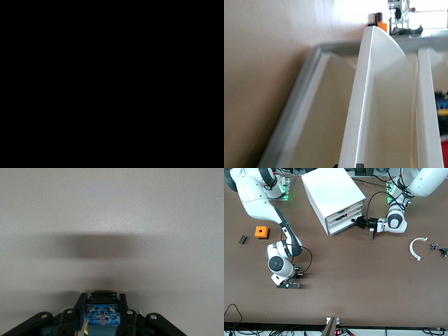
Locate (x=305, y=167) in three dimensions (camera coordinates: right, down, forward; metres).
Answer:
(-0.032, 0.087, 0.220)

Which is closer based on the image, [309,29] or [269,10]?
[269,10]

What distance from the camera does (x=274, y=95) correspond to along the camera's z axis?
21.9cm

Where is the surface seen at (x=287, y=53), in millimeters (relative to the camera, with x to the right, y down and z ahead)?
(-53, -33, 243)

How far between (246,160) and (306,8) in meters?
0.197

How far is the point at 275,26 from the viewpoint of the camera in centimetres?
22.3

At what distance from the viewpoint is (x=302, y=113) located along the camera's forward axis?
232 millimetres

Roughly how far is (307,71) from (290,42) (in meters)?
0.041

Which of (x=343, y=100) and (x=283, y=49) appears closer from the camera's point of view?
(x=283, y=49)

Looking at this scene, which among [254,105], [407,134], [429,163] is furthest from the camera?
[407,134]

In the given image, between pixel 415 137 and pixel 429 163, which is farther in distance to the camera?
pixel 415 137

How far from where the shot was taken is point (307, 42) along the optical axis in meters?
0.291

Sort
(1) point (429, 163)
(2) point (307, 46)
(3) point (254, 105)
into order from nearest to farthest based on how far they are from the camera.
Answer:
(1) point (429, 163) → (3) point (254, 105) → (2) point (307, 46)

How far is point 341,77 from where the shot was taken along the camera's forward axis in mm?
300

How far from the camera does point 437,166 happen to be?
0.508 feet

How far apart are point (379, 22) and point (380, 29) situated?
0.557 metres

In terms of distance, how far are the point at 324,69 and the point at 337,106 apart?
7.0cm

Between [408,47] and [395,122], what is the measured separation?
0.112m

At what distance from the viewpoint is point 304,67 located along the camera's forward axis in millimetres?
275

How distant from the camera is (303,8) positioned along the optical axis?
27.9 centimetres

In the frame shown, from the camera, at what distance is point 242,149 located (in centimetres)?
17.8

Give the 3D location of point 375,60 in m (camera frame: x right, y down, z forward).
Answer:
(0.047, -0.027, 0.245)

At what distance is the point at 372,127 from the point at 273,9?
159 millimetres
